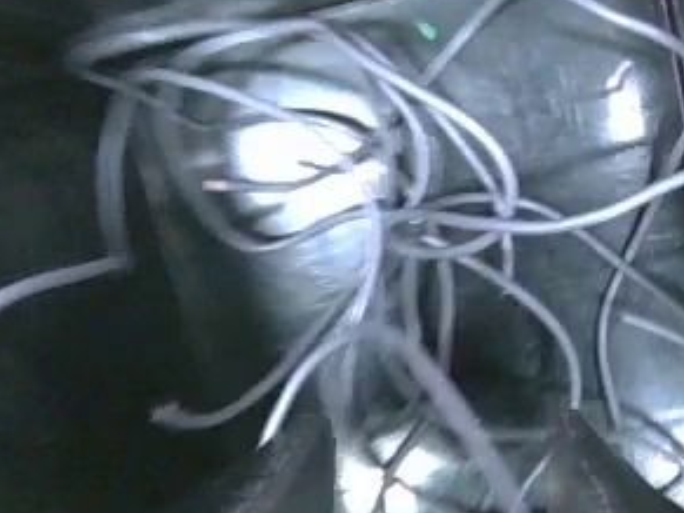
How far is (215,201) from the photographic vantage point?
0.585 ft

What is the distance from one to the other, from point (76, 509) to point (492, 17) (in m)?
0.10

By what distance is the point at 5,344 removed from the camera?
13.0 centimetres

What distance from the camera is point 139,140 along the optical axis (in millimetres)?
177

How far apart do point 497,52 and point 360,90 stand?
2.5 centimetres

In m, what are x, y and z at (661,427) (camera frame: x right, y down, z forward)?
(0.062, 0.033, 0.172)

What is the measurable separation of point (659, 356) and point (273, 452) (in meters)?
0.08

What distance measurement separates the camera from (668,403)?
171 mm

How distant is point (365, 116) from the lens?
17.2 cm

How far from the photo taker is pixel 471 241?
17.1 centimetres

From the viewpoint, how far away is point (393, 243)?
173 mm

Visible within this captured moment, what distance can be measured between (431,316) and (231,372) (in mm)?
40

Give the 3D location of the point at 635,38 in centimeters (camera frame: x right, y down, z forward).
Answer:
(5.2, -3.8, 16.0)

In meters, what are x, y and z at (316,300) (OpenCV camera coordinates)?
(-0.004, 0.008, 0.177)

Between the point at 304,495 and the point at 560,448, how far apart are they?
0.114 feet

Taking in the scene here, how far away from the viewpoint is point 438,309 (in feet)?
0.57

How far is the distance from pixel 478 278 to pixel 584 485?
0.246ft

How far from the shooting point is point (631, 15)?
159 mm
